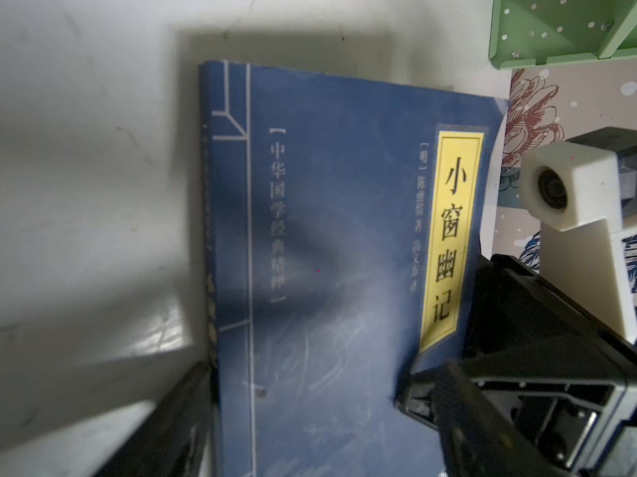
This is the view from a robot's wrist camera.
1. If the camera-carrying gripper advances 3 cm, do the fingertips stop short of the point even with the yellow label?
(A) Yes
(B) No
A
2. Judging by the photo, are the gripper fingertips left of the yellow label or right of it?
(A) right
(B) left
B
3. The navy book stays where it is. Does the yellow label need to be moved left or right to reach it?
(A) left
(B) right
A
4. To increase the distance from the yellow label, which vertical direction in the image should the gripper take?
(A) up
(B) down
B
